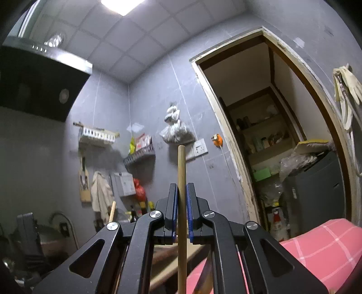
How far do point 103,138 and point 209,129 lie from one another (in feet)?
2.23

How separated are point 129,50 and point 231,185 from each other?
143.1 centimetres

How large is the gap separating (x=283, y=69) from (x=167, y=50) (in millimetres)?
1255

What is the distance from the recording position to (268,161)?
5.491 ft

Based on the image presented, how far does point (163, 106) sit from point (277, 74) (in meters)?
1.47

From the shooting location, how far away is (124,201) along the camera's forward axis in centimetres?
88.5

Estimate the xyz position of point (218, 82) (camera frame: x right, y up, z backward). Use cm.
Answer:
(50.6, 90.6, -163.0)

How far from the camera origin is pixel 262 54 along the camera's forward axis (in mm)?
1153

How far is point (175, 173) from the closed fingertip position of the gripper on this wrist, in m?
0.77

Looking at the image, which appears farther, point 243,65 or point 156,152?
point 243,65

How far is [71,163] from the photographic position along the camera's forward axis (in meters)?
0.66

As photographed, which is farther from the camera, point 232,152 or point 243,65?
point 243,65

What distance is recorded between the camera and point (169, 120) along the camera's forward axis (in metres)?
0.88

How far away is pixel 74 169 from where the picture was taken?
0.67 metres

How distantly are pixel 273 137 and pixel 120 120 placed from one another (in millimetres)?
1940

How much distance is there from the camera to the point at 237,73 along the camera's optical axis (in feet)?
4.90

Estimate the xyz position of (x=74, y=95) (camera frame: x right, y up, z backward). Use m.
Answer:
(-0.565, 0.295, -0.542)

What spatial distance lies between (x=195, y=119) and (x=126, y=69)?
1020 mm

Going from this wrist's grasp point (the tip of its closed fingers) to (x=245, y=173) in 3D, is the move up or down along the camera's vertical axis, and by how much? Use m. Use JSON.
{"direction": "down", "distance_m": 0.084}

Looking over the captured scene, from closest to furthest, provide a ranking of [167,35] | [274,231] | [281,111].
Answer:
[167,35], [274,231], [281,111]

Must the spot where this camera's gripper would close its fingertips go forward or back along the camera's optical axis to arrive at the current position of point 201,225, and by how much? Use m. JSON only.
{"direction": "back", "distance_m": 0.052}

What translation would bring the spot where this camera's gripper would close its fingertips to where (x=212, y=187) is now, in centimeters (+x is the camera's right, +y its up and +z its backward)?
(18.2, -16.8, -61.9)

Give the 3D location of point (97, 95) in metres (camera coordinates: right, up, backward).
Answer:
(-0.727, 0.494, -1.011)

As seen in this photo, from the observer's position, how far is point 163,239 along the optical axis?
0.224 feet

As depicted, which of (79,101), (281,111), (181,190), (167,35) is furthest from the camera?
(281,111)

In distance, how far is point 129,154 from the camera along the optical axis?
3.260 ft

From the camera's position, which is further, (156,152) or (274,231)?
(274,231)
